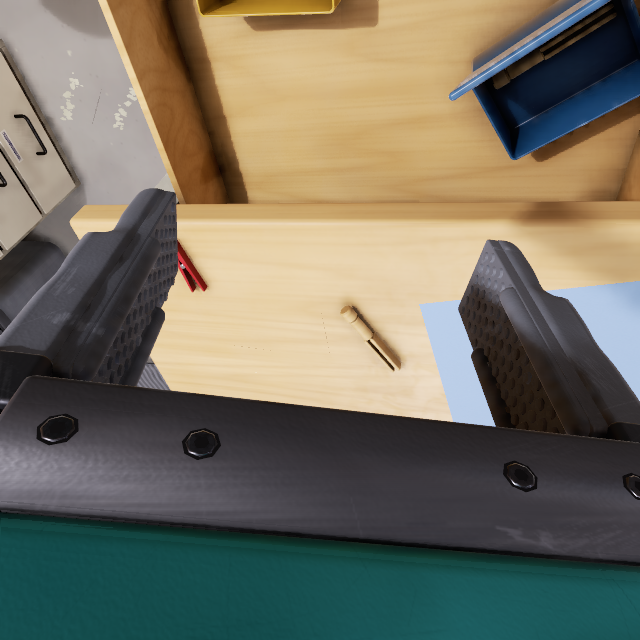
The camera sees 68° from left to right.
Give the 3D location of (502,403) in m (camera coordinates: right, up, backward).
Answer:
(0.047, -0.022, -0.123)

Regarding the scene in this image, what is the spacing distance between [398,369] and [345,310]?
99 millimetres

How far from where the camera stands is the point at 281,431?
0.065 m

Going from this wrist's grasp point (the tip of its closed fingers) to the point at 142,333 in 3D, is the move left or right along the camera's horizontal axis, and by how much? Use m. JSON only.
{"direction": "left", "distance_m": 0.048}

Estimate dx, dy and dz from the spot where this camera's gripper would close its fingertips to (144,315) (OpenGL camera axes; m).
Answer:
(-0.048, -0.020, 0.030)

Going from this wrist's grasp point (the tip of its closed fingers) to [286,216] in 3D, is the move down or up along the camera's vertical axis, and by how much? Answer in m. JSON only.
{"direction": "up", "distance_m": 0.074}

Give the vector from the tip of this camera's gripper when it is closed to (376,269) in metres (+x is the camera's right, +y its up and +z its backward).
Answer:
(0.050, 0.027, -0.295)

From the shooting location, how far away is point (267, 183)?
589 mm

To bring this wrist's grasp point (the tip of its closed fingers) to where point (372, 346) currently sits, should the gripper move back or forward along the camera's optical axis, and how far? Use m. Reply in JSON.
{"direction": "forward", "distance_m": 0.358}

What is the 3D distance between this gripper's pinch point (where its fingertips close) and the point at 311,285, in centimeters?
32.9

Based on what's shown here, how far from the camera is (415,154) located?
521mm

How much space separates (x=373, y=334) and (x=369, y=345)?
13 mm

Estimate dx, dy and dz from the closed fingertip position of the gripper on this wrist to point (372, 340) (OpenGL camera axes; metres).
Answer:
(0.053, -0.043, -0.349)

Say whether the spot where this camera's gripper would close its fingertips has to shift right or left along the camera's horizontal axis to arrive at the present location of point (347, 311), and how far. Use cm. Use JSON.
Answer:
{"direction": "right", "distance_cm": 2.5}

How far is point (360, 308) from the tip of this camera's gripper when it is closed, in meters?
0.339

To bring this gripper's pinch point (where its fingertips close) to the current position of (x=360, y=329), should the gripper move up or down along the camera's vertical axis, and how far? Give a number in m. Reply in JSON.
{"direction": "down", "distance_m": 0.031}

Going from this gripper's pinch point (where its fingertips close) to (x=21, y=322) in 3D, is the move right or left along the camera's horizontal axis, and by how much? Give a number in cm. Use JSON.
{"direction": "left", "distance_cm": 5.7}

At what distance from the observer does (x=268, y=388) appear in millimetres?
634

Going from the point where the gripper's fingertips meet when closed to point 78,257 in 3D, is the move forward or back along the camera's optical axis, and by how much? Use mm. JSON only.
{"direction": "back", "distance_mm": 47}
